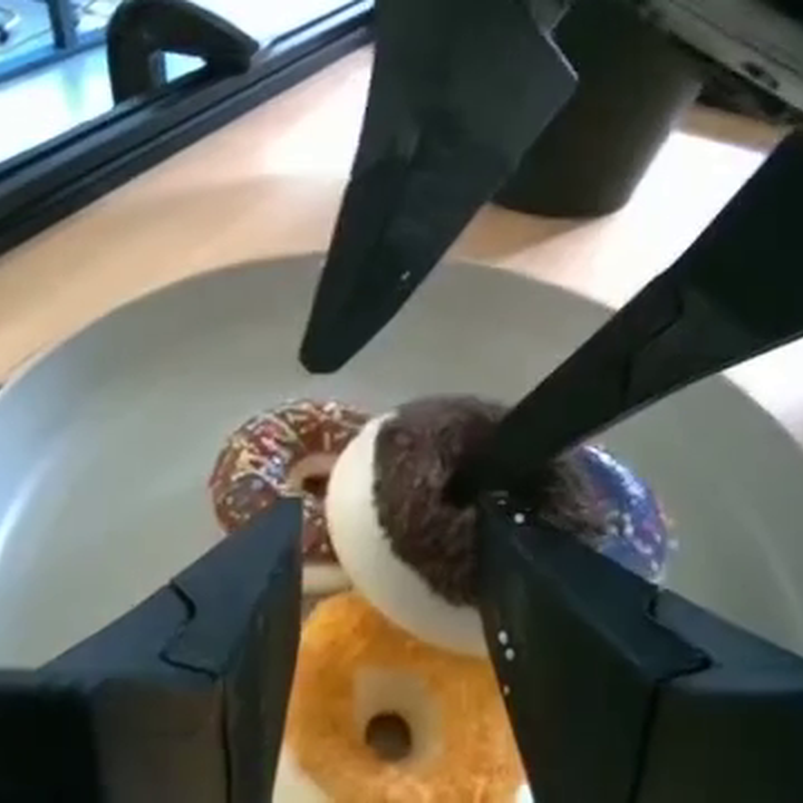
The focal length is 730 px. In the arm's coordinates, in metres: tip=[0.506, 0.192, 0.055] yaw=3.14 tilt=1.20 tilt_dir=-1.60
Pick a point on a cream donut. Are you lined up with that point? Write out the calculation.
Cream donut: pixel (398, 531)
Spot straight below the gripper: (379, 567)
Offset right in the image ~ 0.003 m
Offset up in the image ~ 0.004 m
Image right, in the arm's axes = (cos(yaw), sin(yaw)) = (cos(3.14), sin(3.14)) = (-1.000, 0.002)
Image up, in the arm's axes = (-sin(yaw), cos(yaw)) = (-0.002, -1.000)
Move = offset right * image right + offset up * image up = 0.003 * (-1.000, 0.002) + 0.004 * (-0.002, -1.000) = (-0.003, -0.004) m
New position = tip + move = (0.506, 0.192) + (-0.003, -0.004) = (0.503, 0.188) m
Distance to move = sqrt((-0.003)**2 + (-0.004)**2) = 0.005 m
Lined up (within 0.02 m)? 0.005 < 0.02, so yes
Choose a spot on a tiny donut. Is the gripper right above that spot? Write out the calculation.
Tiny donut: pixel (279, 453)
Spot straight below the gripper: (379, 567)
Offset right in the image ~ -0.017 m
Offset up in the image ~ 0.042 m
Image right, in the arm's axes = (cos(yaw), sin(yaw)) = (cos(3.14), sin(3.14)) = (-1.000, 0.002)
Image up, in the arm's axes = (-sin(yaw), cos(yaw)) = (-0.002, -1.000)
Move = offset right * image right + offset up * image up = -0.017 * (-1.000, 0.002) + 0.042 * (-0.002, -1.000) = (0.017, -0.042) m
New position = tip + move = (0.506, 0.192) + (0.017, -0.042) = (0.523, 0.150) m
Distance to move = sqrt(0.017**2 + (-0.042)**2) = 0.045 m
Lined up (within 0.02 m)? 0.045 >= 0.02, so no
